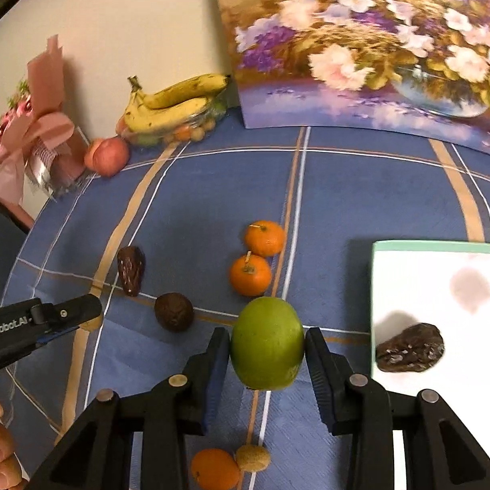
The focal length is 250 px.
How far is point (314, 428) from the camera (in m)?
0.16
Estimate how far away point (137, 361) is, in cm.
20.7
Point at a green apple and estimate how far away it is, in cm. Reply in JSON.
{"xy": [266, 343], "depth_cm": 10.6}
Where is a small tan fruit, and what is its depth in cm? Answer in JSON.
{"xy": [253, 459], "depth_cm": 13.8}
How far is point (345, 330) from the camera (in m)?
0.19
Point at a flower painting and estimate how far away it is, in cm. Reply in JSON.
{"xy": [298, 77], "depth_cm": 26.3}
